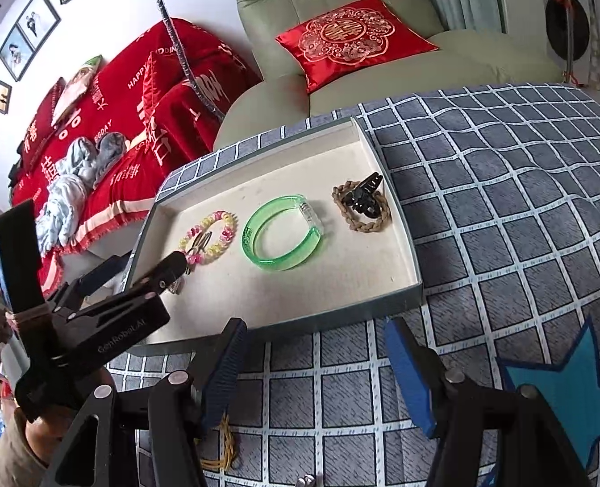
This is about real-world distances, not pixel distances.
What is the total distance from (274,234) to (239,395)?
0.15 meters

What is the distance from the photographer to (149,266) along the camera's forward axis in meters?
0.31

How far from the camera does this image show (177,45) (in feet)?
1.87

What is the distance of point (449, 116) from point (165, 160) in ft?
2.69

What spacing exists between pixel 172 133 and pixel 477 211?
0.86m

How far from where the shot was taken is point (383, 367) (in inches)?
6.22

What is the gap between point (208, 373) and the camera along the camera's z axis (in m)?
0.08

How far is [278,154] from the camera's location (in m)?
0.31

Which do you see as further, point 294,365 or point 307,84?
point 307,84

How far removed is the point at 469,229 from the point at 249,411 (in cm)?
21.9

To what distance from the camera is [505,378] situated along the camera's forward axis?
4.65 inches

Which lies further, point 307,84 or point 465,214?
point 307,84

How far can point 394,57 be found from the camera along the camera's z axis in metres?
0.61

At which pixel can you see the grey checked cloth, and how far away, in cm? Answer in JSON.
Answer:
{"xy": [523, 217], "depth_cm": 16.9}

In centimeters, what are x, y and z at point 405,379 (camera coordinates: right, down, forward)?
(3.6, 4.7, 8.2)

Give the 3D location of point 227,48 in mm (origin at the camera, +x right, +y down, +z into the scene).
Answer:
(-391, -1012, 1125)

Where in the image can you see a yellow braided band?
[226,453]

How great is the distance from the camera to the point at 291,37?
76.8 centimetres

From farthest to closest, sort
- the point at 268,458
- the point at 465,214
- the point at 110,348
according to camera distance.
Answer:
the point at 465,214 → the point at 268,458 → the point at 110,348
